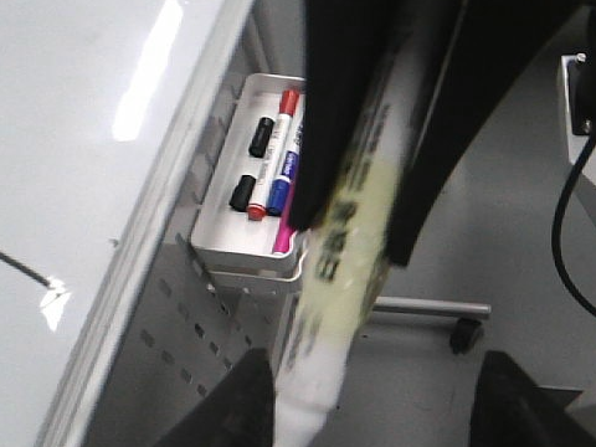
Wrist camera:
the marker located at 256,210 side-to-side offset (cm): left 9
the marker located at 256,210 depth estimate (cm): 52
